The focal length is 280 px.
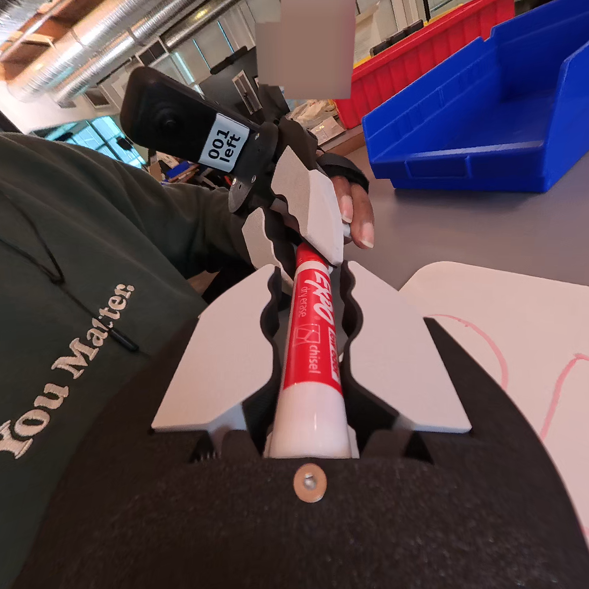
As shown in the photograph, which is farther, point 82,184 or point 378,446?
point 82,184

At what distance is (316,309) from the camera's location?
0.312 ft

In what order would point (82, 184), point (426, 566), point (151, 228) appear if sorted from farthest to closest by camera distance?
point (151, 228)
point (82, 184)
point (426, 566)

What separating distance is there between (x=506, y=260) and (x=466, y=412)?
19.8 centimetres

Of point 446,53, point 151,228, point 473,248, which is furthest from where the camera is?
point 446,53

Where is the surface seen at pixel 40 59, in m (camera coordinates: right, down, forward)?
(-3.529, -3.315, 4.047)

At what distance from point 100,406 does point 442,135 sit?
1.683ft

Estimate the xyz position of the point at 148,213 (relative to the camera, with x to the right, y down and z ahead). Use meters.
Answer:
(-0.180, -0.103, 0.360)

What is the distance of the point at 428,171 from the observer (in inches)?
12.00

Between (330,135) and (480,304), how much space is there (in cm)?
68.4

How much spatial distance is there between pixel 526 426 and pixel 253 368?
0.214 feet

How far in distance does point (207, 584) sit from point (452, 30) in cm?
86.5

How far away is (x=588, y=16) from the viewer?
30.7cm

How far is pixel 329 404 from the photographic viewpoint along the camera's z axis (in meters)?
0.07

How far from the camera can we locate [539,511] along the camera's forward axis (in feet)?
0.16

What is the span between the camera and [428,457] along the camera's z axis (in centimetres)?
5.7

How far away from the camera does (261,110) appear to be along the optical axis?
8.537 ft

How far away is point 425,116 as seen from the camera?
1.252 feet

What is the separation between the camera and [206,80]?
182.91 inches

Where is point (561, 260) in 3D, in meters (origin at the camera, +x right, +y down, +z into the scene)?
(0.187, -0.025, 0.185)

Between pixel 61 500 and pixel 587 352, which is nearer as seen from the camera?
pixel 61 500

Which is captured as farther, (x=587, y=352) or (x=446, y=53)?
(x=446, y=53)

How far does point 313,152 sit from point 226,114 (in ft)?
0.29
